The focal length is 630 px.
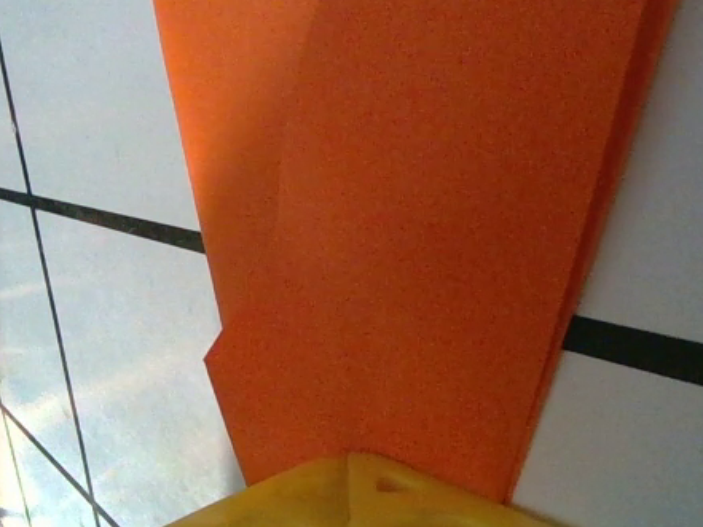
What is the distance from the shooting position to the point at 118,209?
0.134 m

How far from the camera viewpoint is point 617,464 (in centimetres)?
6.3

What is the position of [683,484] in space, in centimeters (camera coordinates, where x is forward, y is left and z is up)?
(5.9, -3.1, -2.1)

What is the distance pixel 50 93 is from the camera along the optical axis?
146mm

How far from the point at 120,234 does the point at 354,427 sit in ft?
0.249

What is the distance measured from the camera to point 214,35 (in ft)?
0.294

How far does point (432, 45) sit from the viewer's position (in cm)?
6.3

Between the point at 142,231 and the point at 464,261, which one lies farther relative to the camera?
the point at 142,231

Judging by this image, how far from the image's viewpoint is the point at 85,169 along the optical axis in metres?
0.141

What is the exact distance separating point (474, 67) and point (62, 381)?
0.179m

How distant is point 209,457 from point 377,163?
85 millimetres

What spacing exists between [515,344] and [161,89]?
7.6cm

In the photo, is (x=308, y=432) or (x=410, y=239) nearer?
(x=410, y=239)

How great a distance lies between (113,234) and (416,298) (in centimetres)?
8.9

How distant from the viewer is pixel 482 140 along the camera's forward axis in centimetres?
6.2

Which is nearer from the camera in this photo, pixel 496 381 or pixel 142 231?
pixel 496 381

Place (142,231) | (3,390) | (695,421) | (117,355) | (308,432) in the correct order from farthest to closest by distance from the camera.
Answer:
(3,390)
(117,355)
(142,231)
(308,432)
(695,421)

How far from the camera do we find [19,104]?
16.2 centimetres

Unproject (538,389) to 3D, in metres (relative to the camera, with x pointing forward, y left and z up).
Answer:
(0.067, -0.020, -0.013)

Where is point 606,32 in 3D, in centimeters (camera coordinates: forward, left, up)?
(5.2, -2.1, 1.9)

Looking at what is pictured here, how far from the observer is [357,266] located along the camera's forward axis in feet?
0.260

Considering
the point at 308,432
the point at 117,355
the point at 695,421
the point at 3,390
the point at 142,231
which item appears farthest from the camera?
the point at 3,390

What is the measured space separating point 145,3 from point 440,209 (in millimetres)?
70
